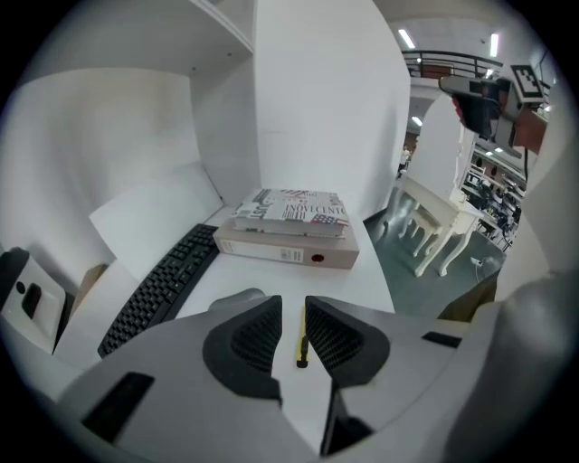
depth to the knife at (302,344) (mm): 167
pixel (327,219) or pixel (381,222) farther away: pixel (381,222)
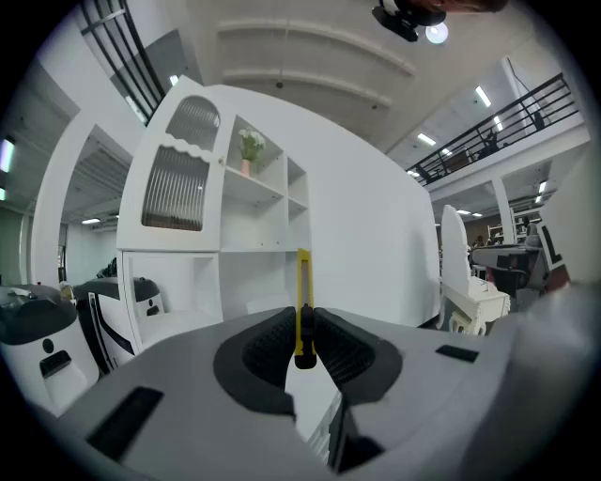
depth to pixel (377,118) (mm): 3553
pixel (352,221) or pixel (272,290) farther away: pixel (352,221)
